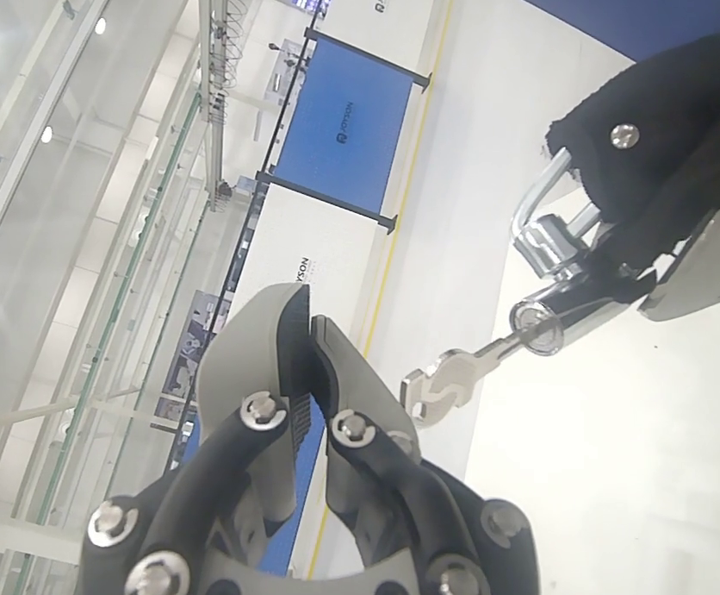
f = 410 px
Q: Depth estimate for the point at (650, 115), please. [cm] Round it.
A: 12
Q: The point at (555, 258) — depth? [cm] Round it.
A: 14
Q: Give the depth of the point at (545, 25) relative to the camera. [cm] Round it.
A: 222
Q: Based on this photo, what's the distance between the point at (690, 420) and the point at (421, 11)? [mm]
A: 4646
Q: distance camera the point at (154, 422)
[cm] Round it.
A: 441
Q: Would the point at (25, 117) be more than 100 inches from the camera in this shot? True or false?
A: True
